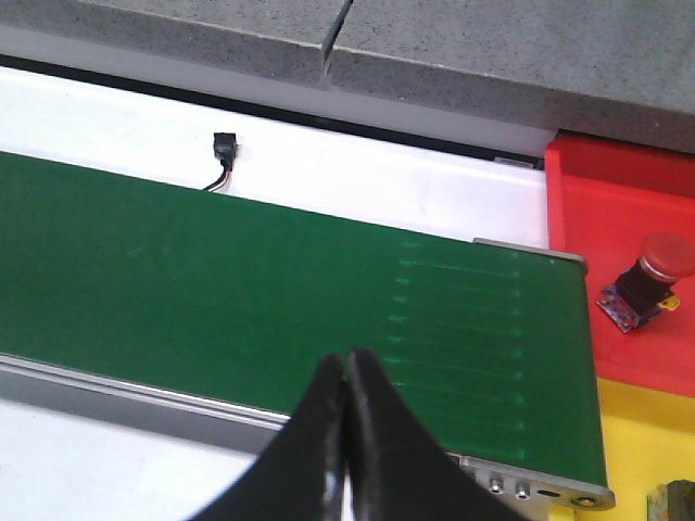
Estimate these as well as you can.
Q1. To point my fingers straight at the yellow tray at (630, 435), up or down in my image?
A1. down

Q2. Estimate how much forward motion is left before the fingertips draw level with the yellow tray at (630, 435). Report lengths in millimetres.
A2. around 196 mm

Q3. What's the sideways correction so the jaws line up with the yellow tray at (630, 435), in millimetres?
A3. right 186 mm

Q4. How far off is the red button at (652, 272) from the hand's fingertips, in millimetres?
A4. around 327 mm

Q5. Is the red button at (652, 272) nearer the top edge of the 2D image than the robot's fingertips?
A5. yes

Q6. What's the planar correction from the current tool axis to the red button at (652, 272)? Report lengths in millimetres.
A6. right 206 mm, down 75 mm

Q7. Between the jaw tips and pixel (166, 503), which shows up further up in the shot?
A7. the jaw tips

